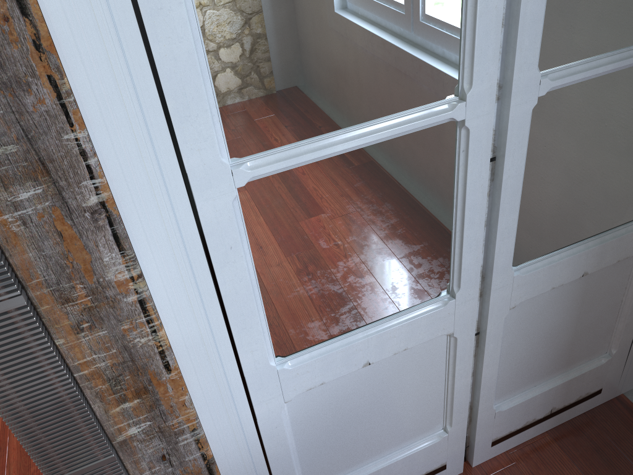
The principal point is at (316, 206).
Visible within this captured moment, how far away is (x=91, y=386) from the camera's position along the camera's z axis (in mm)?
889

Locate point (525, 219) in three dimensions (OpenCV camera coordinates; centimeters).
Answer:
(43, 3, 113)

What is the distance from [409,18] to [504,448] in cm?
134

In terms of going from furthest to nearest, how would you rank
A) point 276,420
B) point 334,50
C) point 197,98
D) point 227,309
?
point 276,420 → point 227,309 → point 334,50 → point 197,98

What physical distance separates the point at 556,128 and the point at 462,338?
1.66 ft

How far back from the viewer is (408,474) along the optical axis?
57.6 inches

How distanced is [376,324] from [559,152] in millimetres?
496

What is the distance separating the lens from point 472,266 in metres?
1.12

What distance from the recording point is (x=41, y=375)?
827 mm

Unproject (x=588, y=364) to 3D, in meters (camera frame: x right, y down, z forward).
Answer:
(0.78, 0.45, 1.57)

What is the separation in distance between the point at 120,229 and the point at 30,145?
0.16 m

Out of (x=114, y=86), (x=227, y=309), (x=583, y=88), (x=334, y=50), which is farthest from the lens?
(x=583, y=88)

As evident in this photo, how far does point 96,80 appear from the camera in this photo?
66 cm

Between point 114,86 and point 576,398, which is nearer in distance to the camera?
point 114,86

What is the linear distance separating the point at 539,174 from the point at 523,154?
3.7 inches

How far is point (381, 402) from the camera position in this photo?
1.27 metres

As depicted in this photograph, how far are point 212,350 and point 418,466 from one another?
81 centimetres

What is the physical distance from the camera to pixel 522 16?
0.85 meters

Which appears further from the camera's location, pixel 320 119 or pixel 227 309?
pixel 227 309

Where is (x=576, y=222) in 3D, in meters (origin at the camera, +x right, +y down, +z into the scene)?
(0.57, 0.03, 1.20)

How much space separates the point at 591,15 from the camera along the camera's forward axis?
0.92 metres

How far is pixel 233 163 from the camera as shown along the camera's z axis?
0.81 m
